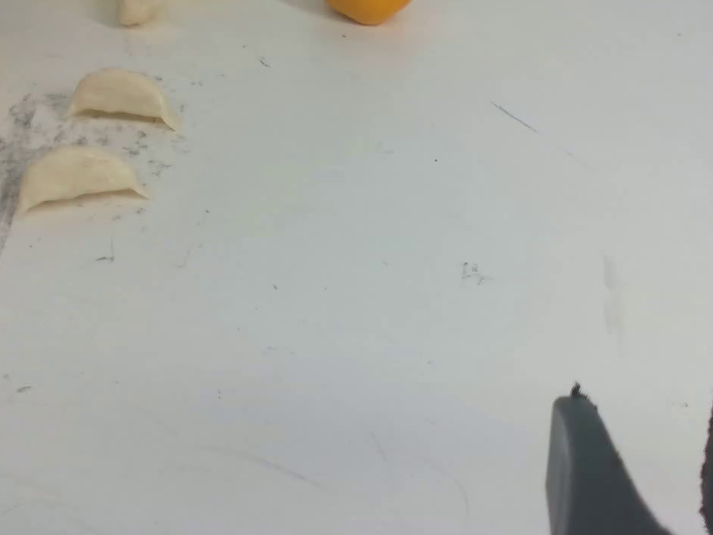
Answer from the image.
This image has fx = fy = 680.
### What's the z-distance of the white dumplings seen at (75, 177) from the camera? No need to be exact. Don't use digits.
thirty centimetres

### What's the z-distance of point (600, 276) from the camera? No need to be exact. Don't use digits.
thirty centimetres

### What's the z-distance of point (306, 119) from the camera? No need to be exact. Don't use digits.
thirty-seven centimetres

